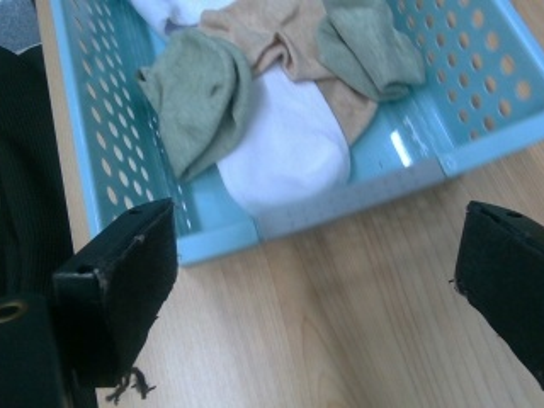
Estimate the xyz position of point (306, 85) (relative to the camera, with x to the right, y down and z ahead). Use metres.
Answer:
(0.023, -0.077, 0.239)

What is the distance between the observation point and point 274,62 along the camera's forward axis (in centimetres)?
24.1

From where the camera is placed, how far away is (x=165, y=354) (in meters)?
0.215

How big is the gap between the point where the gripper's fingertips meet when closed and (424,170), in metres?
0.066

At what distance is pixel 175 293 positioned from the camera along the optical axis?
8.84 inches

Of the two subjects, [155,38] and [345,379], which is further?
[155,38]

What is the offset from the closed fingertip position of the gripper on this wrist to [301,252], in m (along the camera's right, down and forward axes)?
(0.007, 0.023, 0.114)

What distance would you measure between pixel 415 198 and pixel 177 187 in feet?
0.500

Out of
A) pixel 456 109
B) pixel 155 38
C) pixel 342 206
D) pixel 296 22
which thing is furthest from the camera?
pixel 155 38

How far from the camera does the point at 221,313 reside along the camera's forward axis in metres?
0.219

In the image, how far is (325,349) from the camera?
209 mm

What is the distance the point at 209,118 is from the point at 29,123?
170 millimetres

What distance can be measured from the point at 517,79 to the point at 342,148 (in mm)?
93

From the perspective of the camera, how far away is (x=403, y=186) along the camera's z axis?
149 mm

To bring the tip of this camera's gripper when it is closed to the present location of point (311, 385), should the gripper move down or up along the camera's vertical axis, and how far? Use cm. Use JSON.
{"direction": "down", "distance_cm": 9.4}

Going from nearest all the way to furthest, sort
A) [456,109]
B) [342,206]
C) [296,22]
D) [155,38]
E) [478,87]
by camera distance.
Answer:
[342,206] < [478,87] < [456,109] < [296,22] < [155,38]

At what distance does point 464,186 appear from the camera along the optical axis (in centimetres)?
23.0

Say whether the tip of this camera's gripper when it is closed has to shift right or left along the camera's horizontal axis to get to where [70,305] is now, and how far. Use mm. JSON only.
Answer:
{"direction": "left", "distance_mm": 46}

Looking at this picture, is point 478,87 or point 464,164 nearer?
point 464,164

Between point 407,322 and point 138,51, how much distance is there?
262 mm

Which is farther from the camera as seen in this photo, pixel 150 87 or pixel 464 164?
pixel 150 87

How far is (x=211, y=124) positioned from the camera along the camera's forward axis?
0.206 m

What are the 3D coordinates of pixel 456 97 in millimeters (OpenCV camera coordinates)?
(111, -64, 219)

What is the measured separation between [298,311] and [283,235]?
0.280 feet

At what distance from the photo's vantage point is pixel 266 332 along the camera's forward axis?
0.214m

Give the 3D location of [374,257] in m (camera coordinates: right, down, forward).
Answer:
(0.062, 0.032, 0.221)

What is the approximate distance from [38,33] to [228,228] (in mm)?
1239
